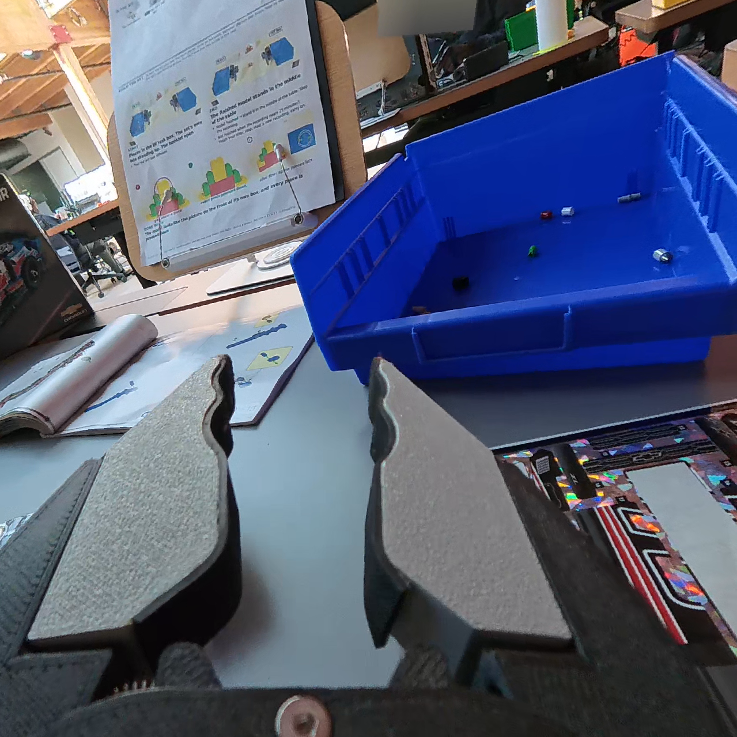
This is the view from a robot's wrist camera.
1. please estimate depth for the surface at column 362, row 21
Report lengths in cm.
Looks like 149.4cm.
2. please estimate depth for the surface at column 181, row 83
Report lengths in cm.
Looks like 57.2cm.
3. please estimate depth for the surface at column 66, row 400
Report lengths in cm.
Looks like 43.2cm.
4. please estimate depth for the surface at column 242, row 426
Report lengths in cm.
Looks like 33.4cm.
